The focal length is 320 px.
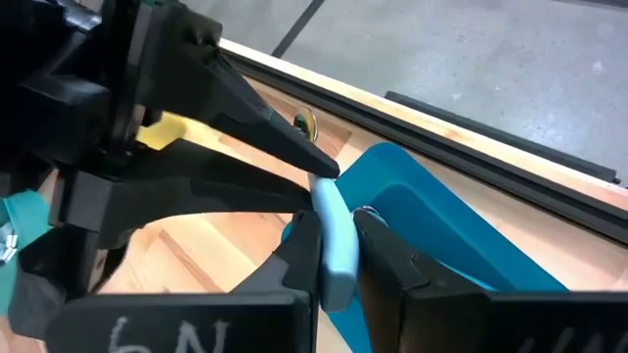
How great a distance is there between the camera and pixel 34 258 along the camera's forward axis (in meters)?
0.112

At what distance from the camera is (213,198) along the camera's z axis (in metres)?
0.119

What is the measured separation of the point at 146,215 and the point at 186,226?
0.298 meters

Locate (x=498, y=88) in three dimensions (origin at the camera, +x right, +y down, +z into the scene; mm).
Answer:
(672, -306, 1140)

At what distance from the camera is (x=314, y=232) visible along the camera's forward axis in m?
0.088

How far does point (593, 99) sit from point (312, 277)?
133.3 cm

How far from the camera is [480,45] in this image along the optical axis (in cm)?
122.9

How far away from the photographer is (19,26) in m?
0.085

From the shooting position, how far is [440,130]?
0.968 feet

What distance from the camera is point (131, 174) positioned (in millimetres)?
108

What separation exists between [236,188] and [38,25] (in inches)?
2.92

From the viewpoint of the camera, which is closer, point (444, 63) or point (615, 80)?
point (615, 80)

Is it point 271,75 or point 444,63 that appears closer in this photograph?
point 271,75

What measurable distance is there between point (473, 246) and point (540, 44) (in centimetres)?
124.0

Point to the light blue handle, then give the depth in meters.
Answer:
[335,240], 0.087 meters

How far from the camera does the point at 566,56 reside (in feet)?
3.585

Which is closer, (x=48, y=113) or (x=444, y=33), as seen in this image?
(x=48, y=113)

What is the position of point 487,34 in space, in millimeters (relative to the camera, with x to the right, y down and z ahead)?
(684, -543, 1236)
